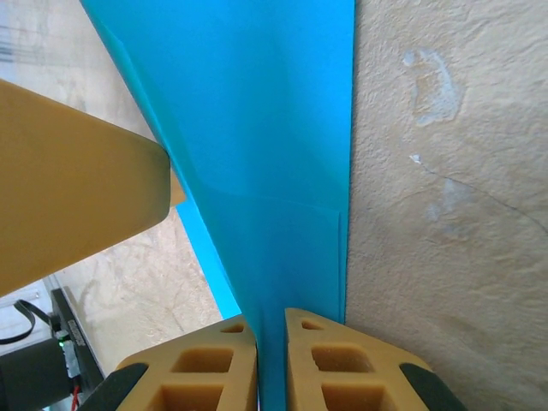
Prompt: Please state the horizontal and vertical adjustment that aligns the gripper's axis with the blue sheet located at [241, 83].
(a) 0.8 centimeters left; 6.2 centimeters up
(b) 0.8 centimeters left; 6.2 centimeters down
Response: (a) 0.8 centimeters left; 6.2 centimeters up

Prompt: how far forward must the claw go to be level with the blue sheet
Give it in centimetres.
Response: 1.8 centimeters

